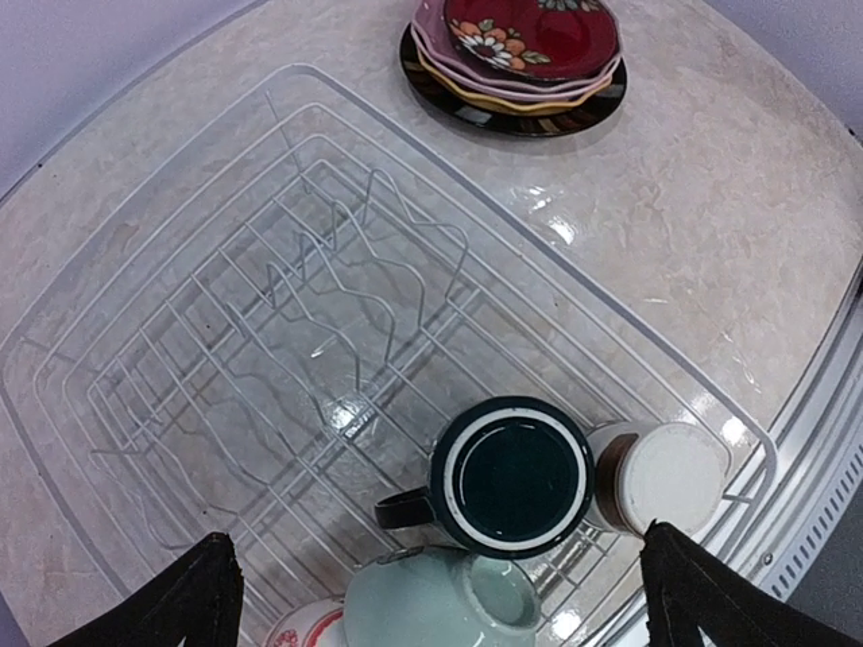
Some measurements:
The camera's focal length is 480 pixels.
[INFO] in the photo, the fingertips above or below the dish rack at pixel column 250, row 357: Below.
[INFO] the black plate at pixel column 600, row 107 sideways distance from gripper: Right: 153 millimeters.
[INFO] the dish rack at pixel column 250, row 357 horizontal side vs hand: Left.
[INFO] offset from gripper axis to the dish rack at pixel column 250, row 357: Left: 139 millimeters / down: 87 millimeters.
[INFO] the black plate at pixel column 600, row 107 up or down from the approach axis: Up.
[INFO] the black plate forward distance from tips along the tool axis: 370 millimeters.
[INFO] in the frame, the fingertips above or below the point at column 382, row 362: Below.
